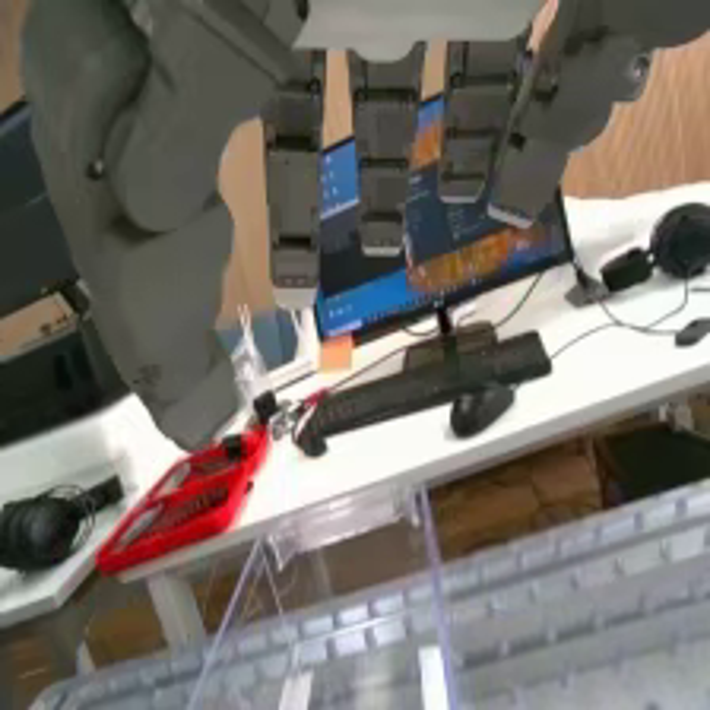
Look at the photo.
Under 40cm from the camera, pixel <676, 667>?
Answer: Yes.
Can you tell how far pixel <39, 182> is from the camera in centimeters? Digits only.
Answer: 98.1
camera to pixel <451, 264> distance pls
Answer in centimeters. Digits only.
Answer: 90.3
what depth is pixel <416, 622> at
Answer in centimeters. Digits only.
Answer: 26.2
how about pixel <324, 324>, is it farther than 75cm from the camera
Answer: Yes.
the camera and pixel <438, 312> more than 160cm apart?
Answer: No.
